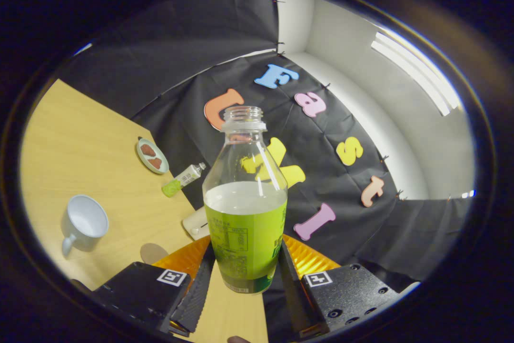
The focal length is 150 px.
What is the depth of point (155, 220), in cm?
41.4
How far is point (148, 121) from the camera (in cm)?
80.9
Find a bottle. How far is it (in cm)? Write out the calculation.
Position in the image: (246, 184)
Endpoints: (203, 199), (286, 199)
Size in the image = 286 − 203 = 83 px
True size ≈ 5.6 cm
Distance = focal length × true size / size in the image = 150 × 5.6 / 83 = 10.1 cm
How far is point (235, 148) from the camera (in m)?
0.102
